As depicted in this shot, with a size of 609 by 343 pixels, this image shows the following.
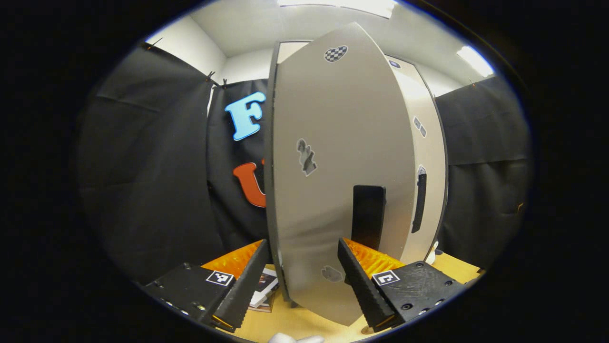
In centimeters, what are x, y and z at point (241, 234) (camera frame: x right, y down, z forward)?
(-43.5, 44.4, 87.7)

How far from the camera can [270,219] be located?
1.026 feet

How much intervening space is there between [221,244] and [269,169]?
84.1 cm

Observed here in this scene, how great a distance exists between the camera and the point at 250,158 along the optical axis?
83.9 centimetres

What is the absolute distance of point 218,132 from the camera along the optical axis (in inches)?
30.68

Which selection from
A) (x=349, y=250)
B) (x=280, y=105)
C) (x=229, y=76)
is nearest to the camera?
(x=349, y=250)

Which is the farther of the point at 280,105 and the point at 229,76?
the point at 229,76

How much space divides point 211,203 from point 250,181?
30.2 centimetres

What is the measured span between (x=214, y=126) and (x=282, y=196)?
2.619ft

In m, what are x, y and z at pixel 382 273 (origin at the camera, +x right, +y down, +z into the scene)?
(0.045, 0.068, 0.065)

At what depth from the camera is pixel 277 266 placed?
0.322 meters

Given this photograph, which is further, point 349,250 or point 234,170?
point 234,170

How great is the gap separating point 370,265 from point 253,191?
0.861 metres

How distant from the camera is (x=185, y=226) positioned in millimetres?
536

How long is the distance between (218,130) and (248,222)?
0.670 m

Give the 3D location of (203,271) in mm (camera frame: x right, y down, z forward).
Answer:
(-66, 70, 61)

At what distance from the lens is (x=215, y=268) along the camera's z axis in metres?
0.072

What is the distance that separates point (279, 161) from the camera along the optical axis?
0.282 metres

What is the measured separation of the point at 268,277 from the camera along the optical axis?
1.669 feet

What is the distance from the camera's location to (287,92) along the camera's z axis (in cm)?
26.3

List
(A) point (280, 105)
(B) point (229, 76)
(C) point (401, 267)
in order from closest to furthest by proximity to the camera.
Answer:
(C) point (401, 267) → (A) point (280, 105) → (B) point (229, 76)

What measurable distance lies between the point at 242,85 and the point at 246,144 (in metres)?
0.486

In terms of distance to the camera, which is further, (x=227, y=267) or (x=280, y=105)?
(x=280, y=105)
